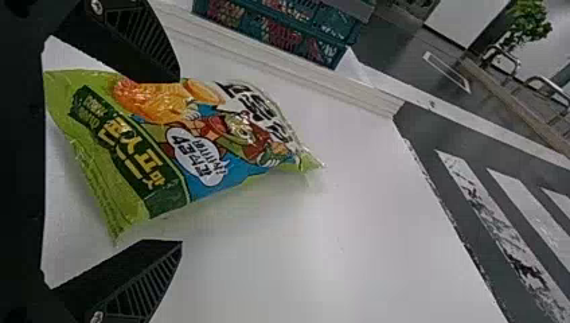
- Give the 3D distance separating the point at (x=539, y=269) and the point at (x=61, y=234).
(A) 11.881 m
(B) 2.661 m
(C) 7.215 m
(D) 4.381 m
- B
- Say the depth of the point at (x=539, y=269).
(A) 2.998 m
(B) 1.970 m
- B
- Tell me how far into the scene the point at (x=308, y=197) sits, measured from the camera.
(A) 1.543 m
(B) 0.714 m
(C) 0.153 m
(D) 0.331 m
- D
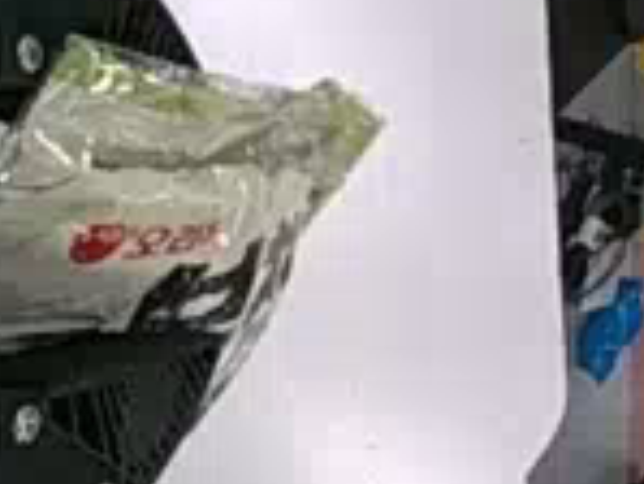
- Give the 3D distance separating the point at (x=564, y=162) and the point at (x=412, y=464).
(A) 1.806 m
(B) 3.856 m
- A
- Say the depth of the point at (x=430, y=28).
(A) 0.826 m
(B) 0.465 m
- B
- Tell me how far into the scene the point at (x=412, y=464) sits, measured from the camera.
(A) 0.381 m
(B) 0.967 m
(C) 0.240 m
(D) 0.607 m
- D
